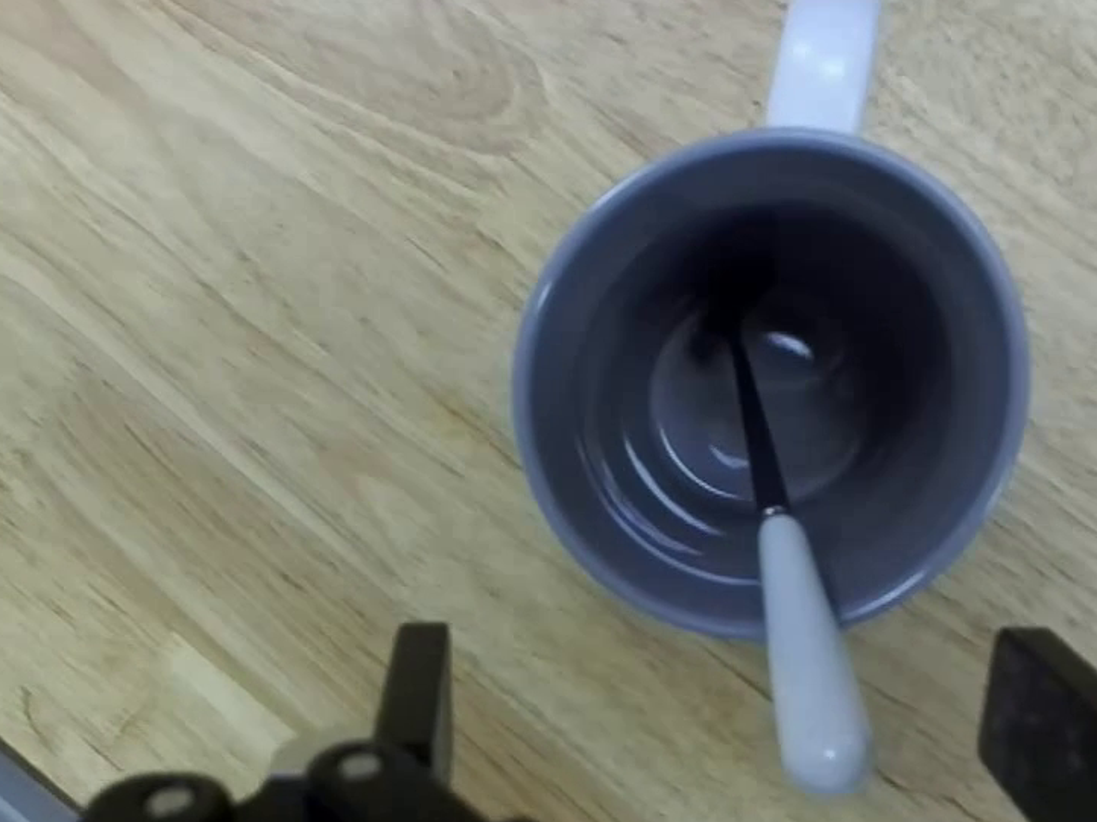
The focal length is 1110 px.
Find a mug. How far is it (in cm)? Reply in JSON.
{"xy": [909, 493], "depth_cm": 20.9}
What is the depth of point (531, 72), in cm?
31.0
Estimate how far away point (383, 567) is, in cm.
33.6
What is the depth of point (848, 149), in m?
0.17
